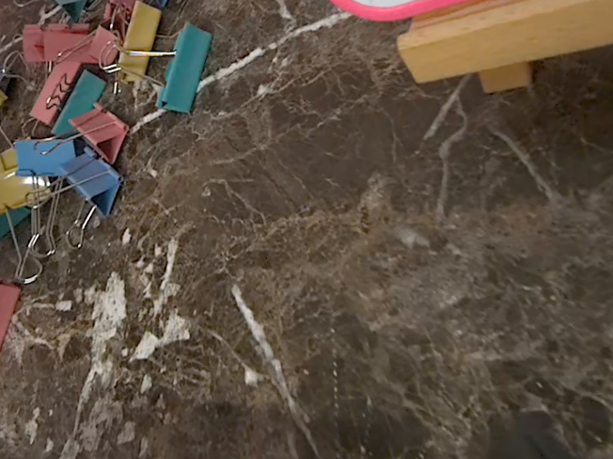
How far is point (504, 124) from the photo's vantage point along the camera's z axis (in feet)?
0.864

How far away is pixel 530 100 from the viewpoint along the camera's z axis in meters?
0.259

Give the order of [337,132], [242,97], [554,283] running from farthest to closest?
[242,97] > [337,132] > [554,283]

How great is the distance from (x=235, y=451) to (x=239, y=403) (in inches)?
0.75

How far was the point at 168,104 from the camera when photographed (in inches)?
15.25

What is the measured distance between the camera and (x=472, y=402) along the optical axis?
0.251 m

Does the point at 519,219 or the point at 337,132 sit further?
the point at 337,132

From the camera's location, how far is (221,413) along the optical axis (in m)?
0.318

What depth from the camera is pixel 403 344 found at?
0.270m

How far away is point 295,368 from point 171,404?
3.15 inches

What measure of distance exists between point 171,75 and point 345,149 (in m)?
0.134

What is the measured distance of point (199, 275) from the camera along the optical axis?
0.347 m

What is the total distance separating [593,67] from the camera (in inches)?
9.73

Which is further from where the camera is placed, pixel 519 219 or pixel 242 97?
pixel 242 97

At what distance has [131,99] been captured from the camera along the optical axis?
430 millimetres

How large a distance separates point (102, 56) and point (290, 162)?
0.184m

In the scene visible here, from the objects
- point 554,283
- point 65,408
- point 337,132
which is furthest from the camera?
point 65,408

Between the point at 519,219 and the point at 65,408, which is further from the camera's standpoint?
the point at 65,408

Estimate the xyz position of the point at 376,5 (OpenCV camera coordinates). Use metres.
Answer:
(0.027, -0.081, 0.239)

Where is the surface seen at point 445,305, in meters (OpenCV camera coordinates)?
(0.052, 0.025, 0.264)

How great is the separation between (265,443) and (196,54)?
21.1 cm

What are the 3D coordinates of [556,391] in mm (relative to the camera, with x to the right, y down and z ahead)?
(80, 47, 236)

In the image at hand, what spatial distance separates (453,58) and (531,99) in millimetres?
52
